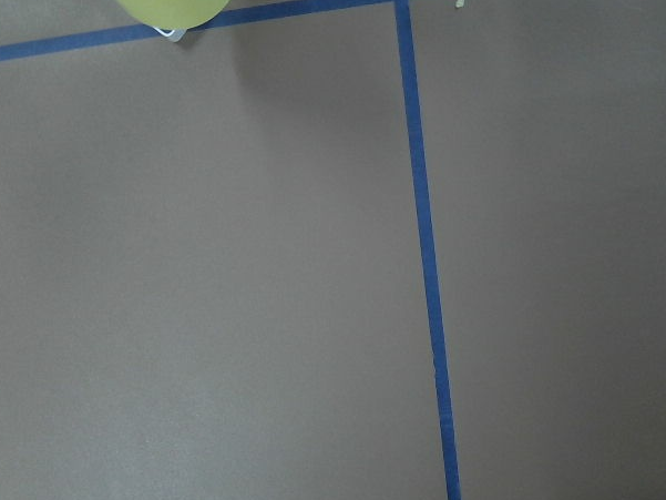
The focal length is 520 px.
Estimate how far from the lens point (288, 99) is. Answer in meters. The camera is 0.359 meters from point (288, 99).
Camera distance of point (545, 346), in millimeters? 370 millimeters or so.
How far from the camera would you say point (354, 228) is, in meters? About 0.367 meters.
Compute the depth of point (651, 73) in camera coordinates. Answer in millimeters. It's about 346 millimeters away.
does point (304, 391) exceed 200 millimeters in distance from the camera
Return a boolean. true
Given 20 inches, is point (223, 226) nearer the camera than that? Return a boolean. true
